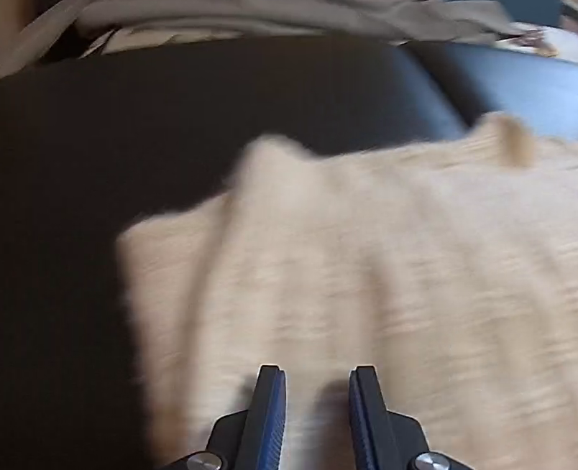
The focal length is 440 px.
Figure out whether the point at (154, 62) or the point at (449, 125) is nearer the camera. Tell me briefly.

Should be the point at (449, 125).

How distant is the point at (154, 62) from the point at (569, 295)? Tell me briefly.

Straight line: 40.0 centimetres.

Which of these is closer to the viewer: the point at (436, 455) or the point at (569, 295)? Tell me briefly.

Pretty sure it's the point at (436, 455).

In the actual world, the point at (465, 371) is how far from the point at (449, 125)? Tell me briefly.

About 22.9 centimetres, straight-line.

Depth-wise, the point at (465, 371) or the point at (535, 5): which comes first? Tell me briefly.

Closer: the point at (465, 371)

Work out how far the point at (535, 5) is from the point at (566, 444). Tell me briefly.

About 112.0 centimetres, straight-line.

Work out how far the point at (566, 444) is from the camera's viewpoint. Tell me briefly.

It's 9.9 centimetres away.

